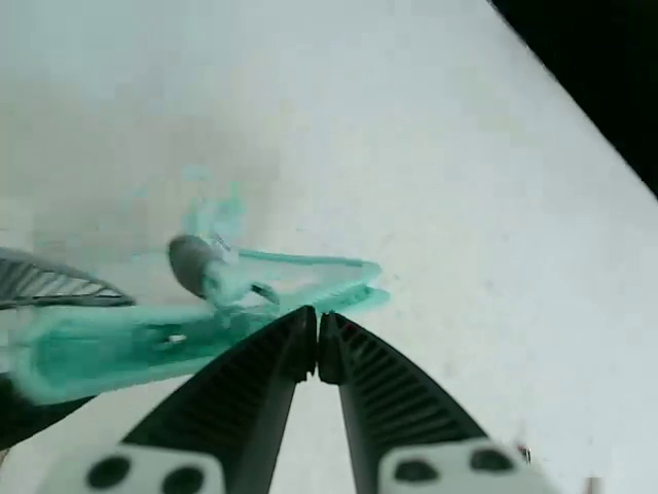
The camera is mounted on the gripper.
By my estimate, the spot at pixel x=489, y=392 is 35.3 centimetres from the camera.
From where the picture was taken, the spot at pixel x=179, y=209 is about 32.0 centimetres away.
Seen from the camera, the spot at pixel x=449, y=198 lies at a depth of 36.9 centimetres.
The estimated depth of the spot at pixel x=243, y=416 from the camera is 8.6 centimetres.
